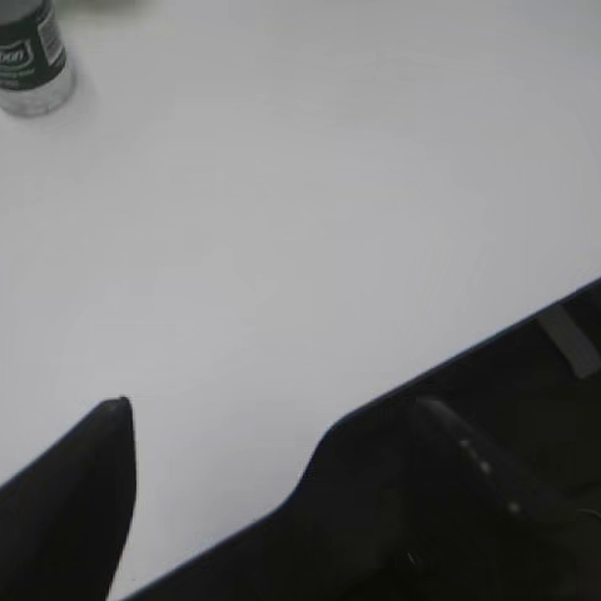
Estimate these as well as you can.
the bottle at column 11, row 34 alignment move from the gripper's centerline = Left 6.1 inches and up 3.0 inches
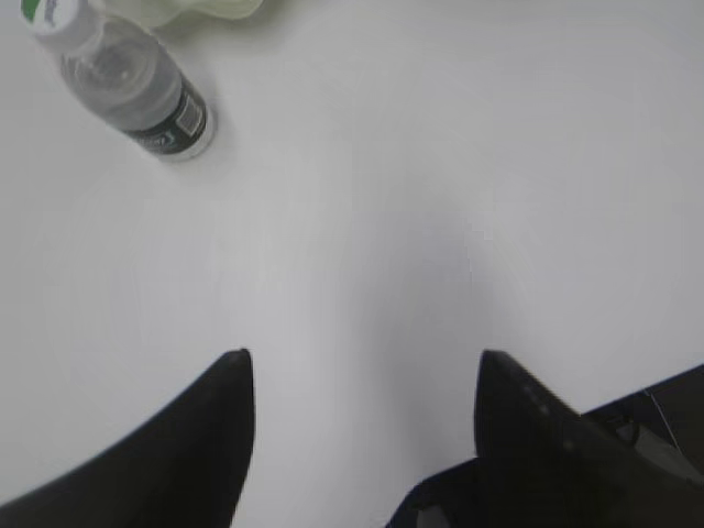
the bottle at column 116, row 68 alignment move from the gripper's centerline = Left 5.2 inches and up 2.2 inches
